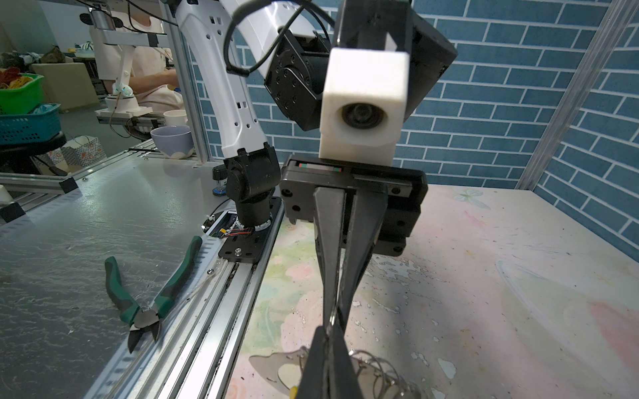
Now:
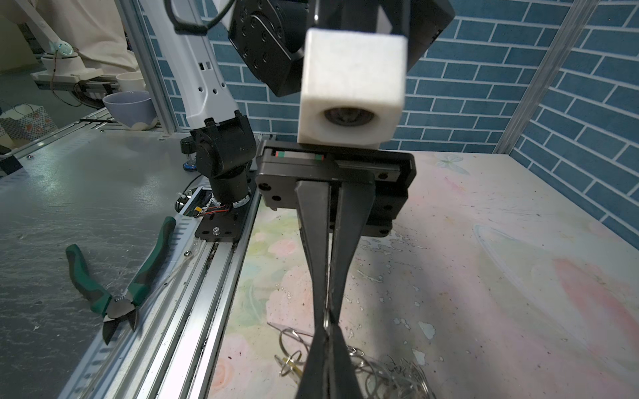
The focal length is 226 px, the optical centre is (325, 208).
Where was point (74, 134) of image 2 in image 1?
[122, 161]
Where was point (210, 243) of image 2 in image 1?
[231, 263]
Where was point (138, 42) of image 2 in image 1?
[186, 85]
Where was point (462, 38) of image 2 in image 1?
[476, 81]
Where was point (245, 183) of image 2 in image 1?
[267, 208]
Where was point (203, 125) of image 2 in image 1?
[235, 154]
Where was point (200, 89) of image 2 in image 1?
[236, 124]
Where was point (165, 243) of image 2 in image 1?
[191, 260]
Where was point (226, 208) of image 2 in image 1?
[248, 231]
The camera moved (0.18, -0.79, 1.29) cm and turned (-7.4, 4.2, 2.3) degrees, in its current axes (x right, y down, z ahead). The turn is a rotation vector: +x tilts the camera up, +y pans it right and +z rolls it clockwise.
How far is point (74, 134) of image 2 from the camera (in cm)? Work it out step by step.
In image 1: (122, 161)
Lens distortion: small
With the camera's turn undone = (122, 161) rotated by (7.4, -4.2, -2.3) degrees = (79, 134)
Disparity in x = 79 - 74 = 5 px, too small to triangulate
Depth ≈ 60.1 cm
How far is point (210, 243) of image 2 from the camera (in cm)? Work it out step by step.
In image 1: (231, 263)
Lens distortion: small
With the camera's turn undone = (231, 263) rotated by (7.4, -4.2, -2.3) degrees = (215, 238)
Disparity in x = 215 - 210 = 5 px, too small to triangulate
Depth ≈ 36.3 cm
